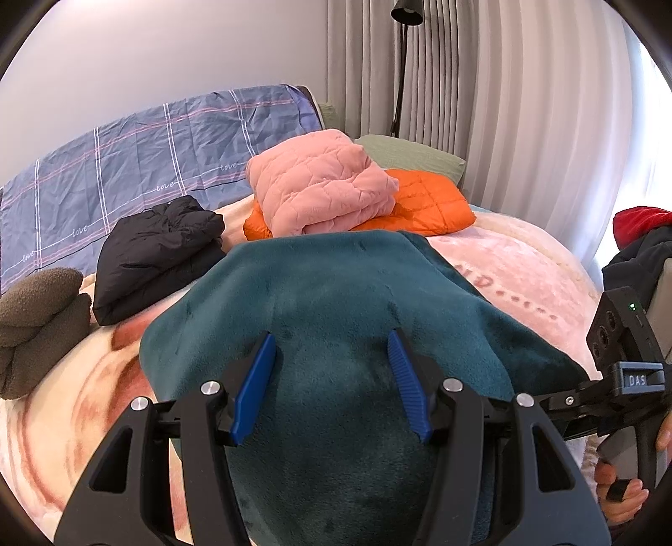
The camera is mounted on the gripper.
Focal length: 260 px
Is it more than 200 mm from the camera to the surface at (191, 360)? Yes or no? No.
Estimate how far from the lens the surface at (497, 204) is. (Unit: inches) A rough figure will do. 34 in.
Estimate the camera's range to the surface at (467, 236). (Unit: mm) 399 mm.
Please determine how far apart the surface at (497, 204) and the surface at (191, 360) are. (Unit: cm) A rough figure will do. 110 cm.
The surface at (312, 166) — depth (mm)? 390 mm.
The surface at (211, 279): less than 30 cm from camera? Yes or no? Yes.
